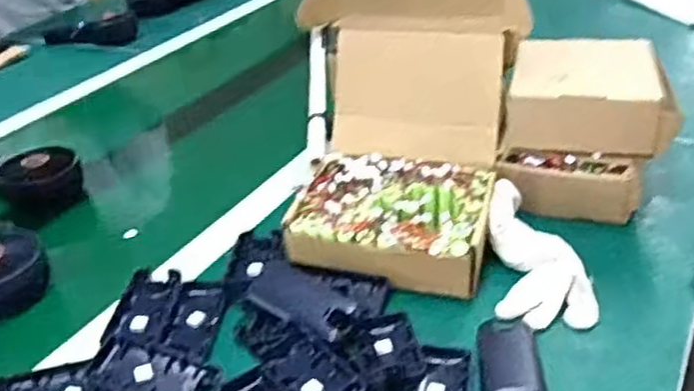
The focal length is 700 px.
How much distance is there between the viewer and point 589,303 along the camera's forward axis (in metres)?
0.57

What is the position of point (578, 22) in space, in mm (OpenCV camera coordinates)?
(442, -330, 1335)

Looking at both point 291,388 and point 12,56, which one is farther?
point 12,56

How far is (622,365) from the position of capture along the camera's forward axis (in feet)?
1.75

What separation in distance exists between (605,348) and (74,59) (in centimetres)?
111.6

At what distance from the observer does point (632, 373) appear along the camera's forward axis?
0.53 metres

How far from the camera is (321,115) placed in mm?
875

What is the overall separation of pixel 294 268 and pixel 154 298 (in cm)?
12.5

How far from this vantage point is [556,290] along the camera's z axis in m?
0.57

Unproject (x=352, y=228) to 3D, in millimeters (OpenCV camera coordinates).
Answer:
(5, 28, 596)

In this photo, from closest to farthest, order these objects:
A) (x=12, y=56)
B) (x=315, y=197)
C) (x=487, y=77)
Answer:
(x=315, y=197) < (x=487, y=77) < (x=12, y=56)

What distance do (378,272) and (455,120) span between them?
225mm

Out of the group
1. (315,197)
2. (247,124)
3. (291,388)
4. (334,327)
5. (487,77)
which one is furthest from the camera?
(247,124)

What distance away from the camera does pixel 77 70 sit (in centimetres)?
131.3

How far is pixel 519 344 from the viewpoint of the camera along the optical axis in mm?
526

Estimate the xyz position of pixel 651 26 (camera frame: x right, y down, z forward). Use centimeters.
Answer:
(51.4, -28.5, 118.2)

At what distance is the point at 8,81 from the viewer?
1245 mm

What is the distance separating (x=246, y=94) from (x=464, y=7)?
0.57 m

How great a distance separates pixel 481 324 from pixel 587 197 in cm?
18.3

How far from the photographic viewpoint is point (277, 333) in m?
0.53

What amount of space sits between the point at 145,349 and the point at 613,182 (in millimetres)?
432

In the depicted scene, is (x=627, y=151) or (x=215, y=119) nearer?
(x=627, y=151)

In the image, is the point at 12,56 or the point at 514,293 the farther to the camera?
the point at 12,56
